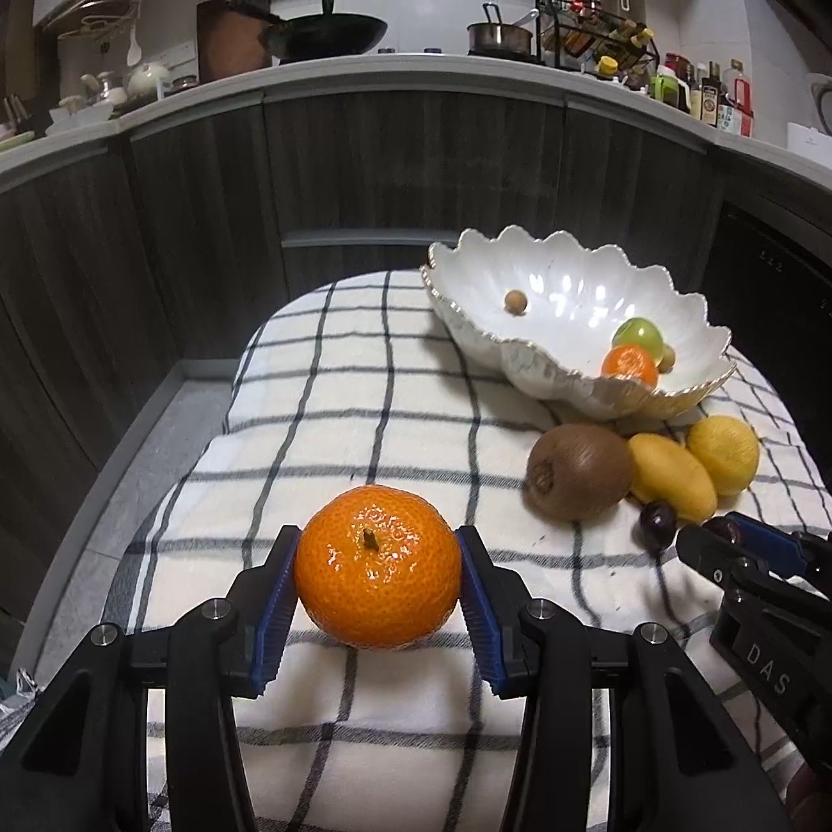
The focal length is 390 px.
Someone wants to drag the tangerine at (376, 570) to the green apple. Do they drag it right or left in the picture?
Right
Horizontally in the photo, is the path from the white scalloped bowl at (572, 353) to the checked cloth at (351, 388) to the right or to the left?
Left
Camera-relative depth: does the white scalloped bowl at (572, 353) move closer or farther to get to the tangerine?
Closer
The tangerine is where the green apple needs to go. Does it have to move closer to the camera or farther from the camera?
Closer
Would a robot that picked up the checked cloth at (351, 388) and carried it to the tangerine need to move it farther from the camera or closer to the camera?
Closer
